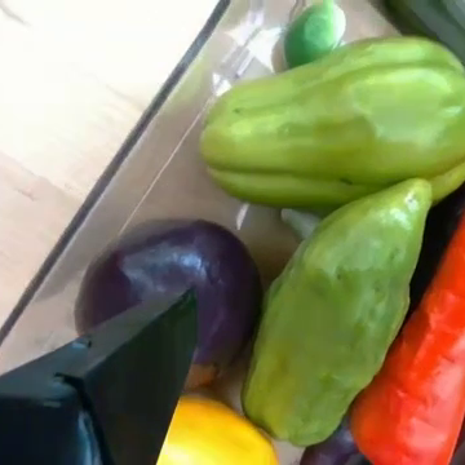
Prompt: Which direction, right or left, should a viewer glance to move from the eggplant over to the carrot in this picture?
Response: right

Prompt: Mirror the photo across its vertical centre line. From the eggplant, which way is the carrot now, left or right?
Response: left

